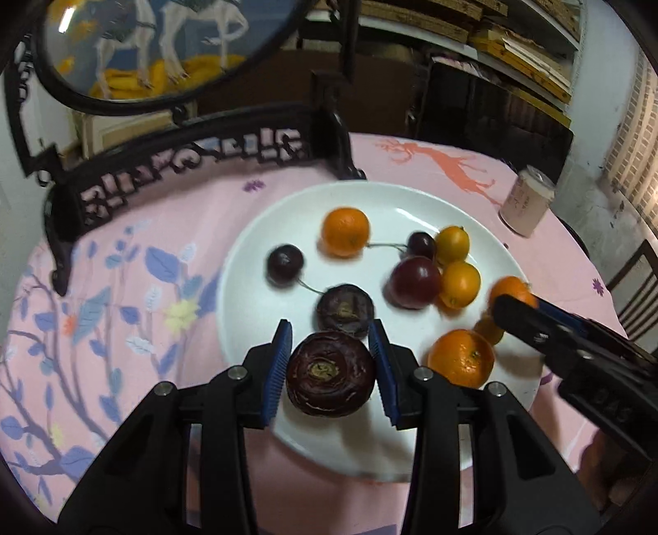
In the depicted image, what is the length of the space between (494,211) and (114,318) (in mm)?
479

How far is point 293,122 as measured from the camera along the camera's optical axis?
0.876ft

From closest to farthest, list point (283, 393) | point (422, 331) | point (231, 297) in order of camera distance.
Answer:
point (283, 393)
point (231, 297)
point (422, 331)

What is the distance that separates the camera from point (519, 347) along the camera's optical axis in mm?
158

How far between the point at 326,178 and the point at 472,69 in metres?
1.037

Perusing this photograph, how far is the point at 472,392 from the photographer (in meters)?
0.069

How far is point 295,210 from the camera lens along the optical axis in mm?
217

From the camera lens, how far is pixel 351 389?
0.088 m

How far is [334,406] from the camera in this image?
0.086m

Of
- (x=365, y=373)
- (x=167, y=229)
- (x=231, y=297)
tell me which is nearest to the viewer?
(x=365, y=373)

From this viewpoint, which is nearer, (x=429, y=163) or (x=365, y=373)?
(x=365, y=373)

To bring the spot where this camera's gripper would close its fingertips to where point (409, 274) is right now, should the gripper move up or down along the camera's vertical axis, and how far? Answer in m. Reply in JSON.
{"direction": "up", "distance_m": 0.025}

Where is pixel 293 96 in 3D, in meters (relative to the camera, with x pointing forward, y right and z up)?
(0.806, -0.136, 0.625)

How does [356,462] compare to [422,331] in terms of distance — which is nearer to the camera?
[356,462]

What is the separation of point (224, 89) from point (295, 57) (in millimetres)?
294

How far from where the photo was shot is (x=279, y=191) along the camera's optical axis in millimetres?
278

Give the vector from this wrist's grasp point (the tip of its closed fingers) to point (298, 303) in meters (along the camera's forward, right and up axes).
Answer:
(0.052, -0.022, 0.004)

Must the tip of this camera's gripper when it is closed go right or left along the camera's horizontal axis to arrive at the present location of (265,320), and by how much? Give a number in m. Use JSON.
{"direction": "left", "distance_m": 0.043}

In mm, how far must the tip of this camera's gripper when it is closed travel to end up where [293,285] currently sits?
67

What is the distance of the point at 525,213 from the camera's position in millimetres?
265

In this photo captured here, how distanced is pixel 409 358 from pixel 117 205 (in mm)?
321

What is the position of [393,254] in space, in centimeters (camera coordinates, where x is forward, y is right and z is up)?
(22.5, 5.9, 0.6)

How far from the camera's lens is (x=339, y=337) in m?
0.105

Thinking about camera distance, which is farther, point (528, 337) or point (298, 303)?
point (298, 303)

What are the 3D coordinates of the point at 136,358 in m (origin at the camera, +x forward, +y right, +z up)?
(0.135, -0.141, -0.071)

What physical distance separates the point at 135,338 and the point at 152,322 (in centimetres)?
2.0

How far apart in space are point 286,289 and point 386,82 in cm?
95.2
